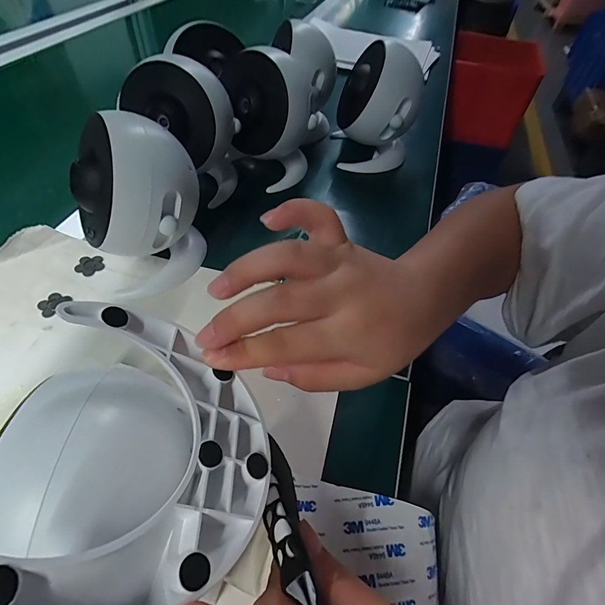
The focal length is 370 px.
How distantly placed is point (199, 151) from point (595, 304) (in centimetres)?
36.8

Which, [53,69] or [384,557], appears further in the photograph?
[53,69]

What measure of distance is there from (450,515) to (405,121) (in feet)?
1.380

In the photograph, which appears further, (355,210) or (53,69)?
(53,69)

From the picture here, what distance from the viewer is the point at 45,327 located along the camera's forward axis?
0.318 metres

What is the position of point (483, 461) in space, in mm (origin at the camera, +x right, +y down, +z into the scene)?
(118, 104, 243)

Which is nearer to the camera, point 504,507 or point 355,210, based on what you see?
point 504,507

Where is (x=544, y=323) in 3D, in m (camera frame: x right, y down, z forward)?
(0.172, 0.015, 0.264)

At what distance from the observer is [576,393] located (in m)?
0.214

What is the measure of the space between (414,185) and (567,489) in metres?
0.402

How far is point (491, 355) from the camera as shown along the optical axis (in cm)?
55.8

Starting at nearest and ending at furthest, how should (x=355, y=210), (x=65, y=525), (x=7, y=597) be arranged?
(x=7, y=597), (x=65, y=525), (x=355, y=210)

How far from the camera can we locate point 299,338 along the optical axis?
6.91 inches

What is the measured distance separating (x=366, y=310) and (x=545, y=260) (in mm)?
164

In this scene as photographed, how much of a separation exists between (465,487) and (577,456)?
0.251ft

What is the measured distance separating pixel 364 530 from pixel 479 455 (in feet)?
0.300

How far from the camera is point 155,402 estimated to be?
174mm

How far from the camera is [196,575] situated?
0.128m

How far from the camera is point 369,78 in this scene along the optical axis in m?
0.445

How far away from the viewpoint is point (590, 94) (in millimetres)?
1777

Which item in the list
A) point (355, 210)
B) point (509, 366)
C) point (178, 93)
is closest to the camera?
point (178, 93)

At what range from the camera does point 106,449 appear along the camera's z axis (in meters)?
0.154

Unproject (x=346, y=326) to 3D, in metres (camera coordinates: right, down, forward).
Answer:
(0.021, 0.011, 0.178)
